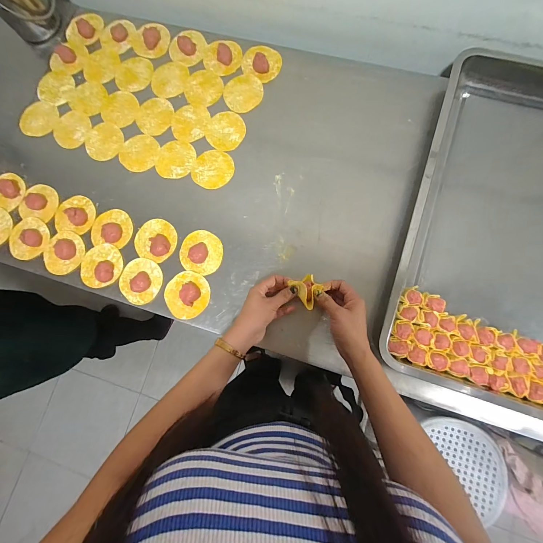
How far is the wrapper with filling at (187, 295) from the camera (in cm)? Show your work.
Opposite edges: (186, 270), (186, 320)
Physical span ≈ 8.9 cm
Apparent span = 320 − 270 = 50 px
Focal length ≈ 290 px
Depth = focal length × physical span ÷ apparent span = 290 × 8.9 ÷ 50 = 51.6 cm
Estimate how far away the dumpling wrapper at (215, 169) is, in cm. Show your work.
Opposite edges: (191, 170), (234, 170)
Physical span ≈ 8.7 cm
Apparent span = 234 − 191 = 43 px
Depth = focal length × physical span ÷ apparent span = 290 × 8.7 ÷ 43 = 58.7 cm
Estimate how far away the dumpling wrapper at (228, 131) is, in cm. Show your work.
Opposite edges: (205, 131), (246, 131)
Physical span ≈ 8.3 cm
Apparent span = 246 − 205 = 41 px
Depth = focal length × physical span ÷ apparent span = 290 × 8.3 ÷ 41 = 58.7 cm
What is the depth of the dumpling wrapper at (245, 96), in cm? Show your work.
Opposite edges: (223, 93), (263, 93)
Physical span ≈ 8.5 cm
Apparent span = 263 − 223 = 40 px
Depth = focal length × physical span ÷ apparent span = 290 × 8.5 ÷ 40 = 61.6 cm
